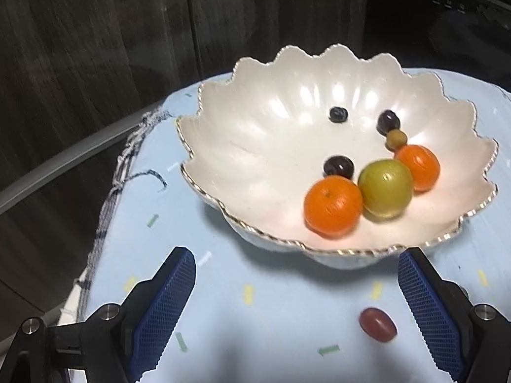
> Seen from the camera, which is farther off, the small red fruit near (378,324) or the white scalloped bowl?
the white scalloped bowl
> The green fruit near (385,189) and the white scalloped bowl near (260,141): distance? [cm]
about 14.6 cm
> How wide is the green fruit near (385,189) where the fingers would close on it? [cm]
about 4.3 cm
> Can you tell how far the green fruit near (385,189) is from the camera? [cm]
about 22.7 cm
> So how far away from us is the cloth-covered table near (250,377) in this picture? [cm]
about 16.5 cm
